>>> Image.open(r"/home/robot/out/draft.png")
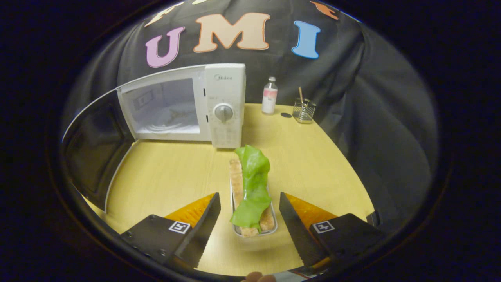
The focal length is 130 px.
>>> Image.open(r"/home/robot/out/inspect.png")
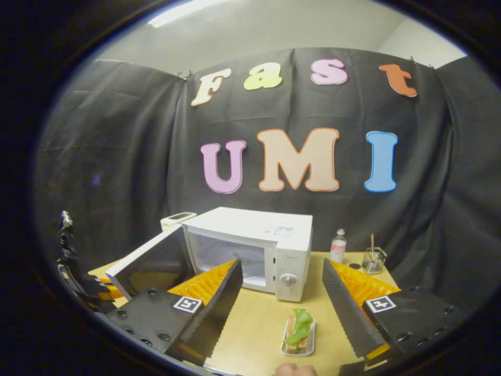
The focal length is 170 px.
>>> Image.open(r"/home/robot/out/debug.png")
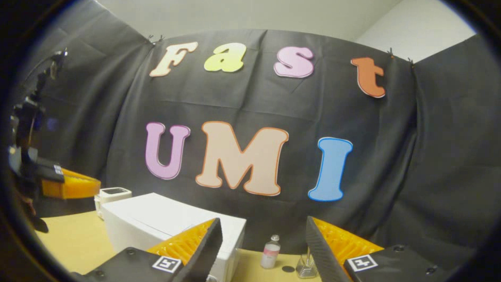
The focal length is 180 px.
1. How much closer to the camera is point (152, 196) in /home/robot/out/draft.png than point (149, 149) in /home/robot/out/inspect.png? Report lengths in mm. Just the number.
674
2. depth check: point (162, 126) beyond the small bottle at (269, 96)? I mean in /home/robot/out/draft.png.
no
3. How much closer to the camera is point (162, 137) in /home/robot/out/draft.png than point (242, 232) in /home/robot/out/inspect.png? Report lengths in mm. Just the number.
120
